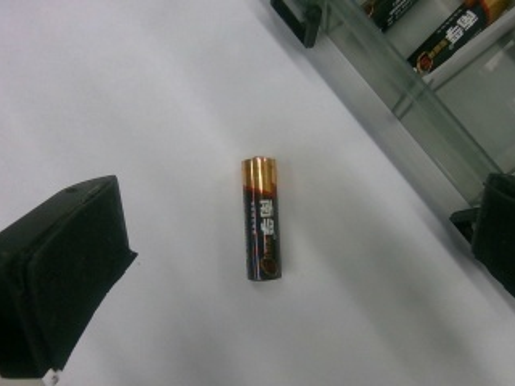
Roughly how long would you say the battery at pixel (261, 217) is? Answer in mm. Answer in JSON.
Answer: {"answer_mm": 50}
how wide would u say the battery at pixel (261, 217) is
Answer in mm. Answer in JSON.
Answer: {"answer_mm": 13}
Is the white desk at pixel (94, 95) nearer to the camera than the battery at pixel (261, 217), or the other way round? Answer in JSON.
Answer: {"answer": "battery"}
